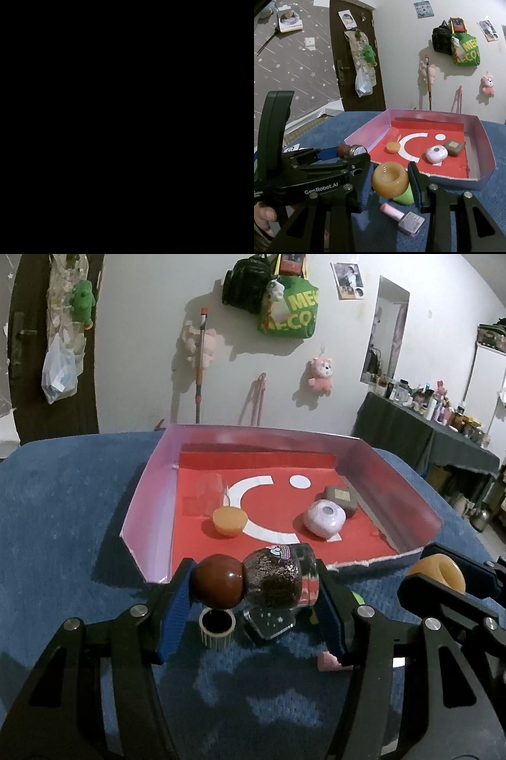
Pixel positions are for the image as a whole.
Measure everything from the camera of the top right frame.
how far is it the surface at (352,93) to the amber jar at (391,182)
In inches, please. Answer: It's about 46.7 in.
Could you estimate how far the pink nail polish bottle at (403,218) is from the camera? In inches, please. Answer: Its depth is about 5.2 in.
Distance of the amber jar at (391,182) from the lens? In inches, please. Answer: 3.6 in, roughly.
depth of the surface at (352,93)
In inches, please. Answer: Close to 46.2 in.
